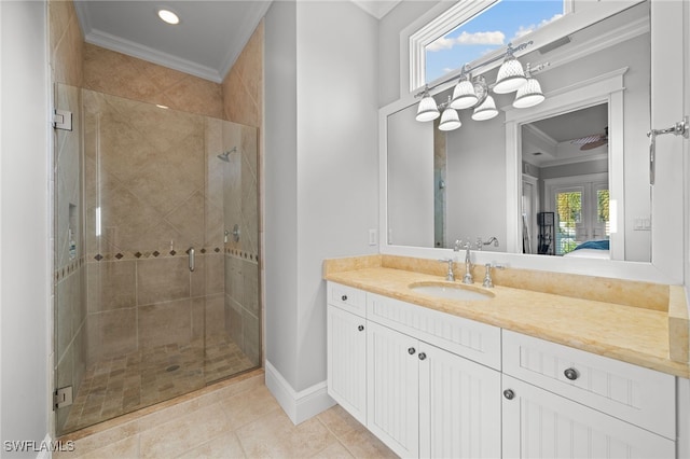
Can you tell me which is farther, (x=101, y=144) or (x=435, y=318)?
(x=101, y=144)

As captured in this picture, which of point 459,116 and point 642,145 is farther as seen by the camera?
point 459,116

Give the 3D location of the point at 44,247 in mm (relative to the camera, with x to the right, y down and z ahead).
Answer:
(-1465, 87, 1362)

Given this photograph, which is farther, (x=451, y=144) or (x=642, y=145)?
(x=451, y=144)

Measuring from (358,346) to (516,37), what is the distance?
1.81 metres

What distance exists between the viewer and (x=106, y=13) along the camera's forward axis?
2.17m

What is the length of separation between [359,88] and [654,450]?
6.95 feet

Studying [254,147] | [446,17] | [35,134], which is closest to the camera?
[35,134]

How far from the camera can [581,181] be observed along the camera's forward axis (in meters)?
1.21

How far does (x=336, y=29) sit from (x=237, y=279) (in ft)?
6.56

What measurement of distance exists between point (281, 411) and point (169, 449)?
0.60 m

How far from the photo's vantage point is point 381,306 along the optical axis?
53.8 inches

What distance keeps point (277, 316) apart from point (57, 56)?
198cm

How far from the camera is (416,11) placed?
188 centimetres

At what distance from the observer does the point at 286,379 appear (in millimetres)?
1802

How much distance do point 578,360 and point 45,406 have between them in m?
2.23

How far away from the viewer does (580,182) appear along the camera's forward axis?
1.21 metres

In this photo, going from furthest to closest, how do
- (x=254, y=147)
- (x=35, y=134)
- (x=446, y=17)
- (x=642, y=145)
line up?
1. (x=254, y=147)
2. (x=446, y=17)
3. (x=35, y=134)
4. (x=642, y=145)

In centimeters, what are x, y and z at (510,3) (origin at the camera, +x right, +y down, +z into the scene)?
(90, -123, 152)

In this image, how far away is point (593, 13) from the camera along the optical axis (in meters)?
1.16

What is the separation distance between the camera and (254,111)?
230cm

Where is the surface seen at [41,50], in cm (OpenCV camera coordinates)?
(-145, -86, 134)

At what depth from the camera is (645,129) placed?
104 cm
